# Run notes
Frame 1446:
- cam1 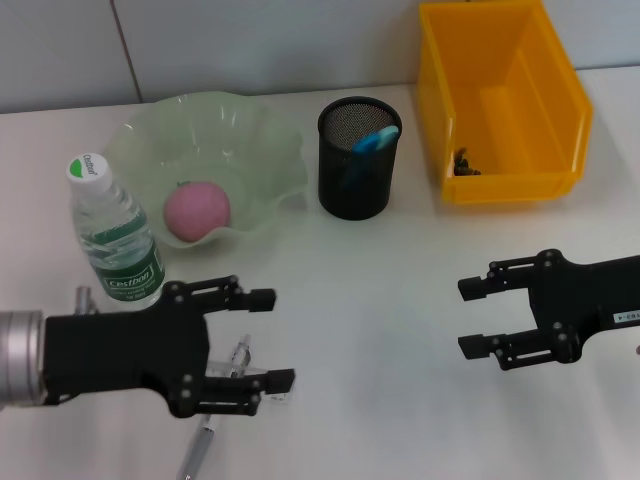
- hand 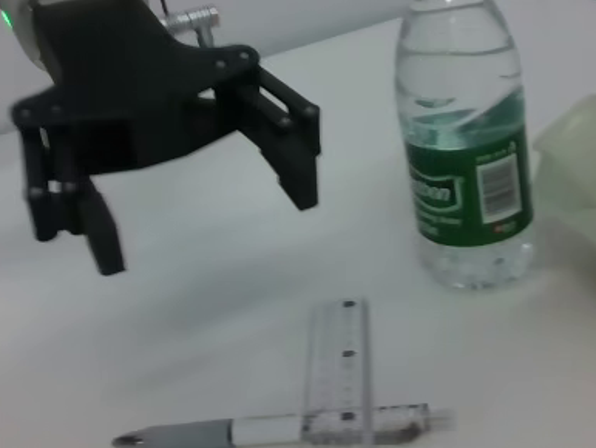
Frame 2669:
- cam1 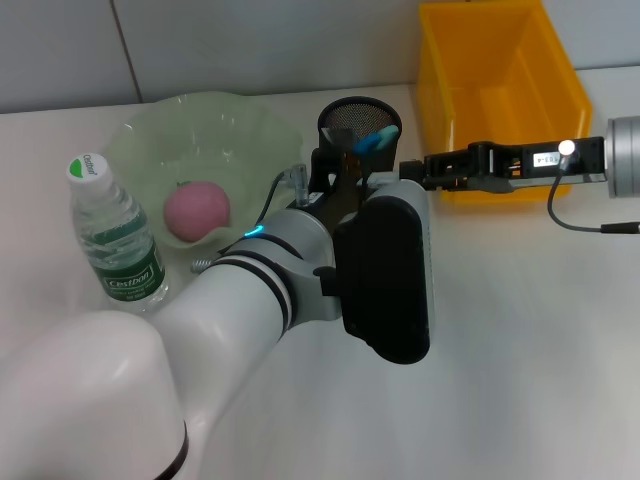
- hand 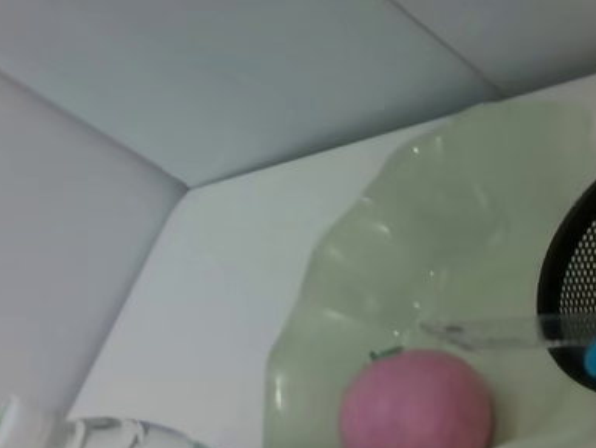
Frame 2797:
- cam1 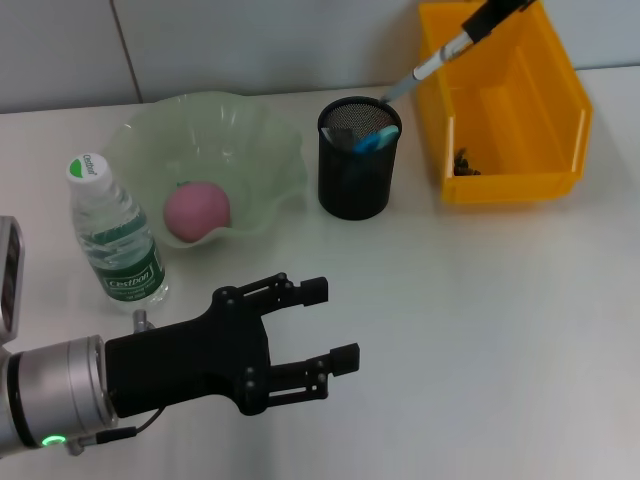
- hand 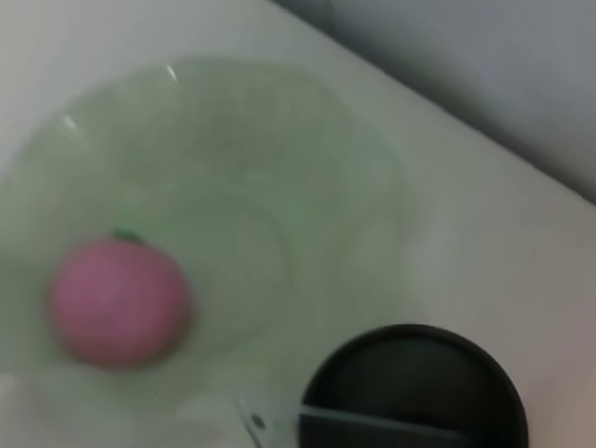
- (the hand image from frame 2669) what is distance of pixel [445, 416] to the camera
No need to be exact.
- 38 cm
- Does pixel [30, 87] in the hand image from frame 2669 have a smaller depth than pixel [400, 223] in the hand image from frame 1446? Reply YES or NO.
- NO
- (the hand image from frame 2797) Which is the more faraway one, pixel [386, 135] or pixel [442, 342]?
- pixel [386, 135]
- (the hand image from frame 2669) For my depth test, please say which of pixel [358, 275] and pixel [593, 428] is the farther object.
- pixel [358, 275]
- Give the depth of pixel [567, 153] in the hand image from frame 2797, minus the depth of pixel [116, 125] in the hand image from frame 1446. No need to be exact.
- 16 cm
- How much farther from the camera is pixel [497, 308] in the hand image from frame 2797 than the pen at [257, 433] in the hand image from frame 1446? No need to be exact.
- 7 cm
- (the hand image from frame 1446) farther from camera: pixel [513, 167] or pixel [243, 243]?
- pixel [243, 243]
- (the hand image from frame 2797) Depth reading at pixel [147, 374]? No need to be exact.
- 47 cm
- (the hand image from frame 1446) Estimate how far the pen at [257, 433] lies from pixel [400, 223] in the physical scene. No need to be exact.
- 19 cm
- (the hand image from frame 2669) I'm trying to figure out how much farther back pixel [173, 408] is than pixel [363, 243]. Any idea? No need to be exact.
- 18 cm
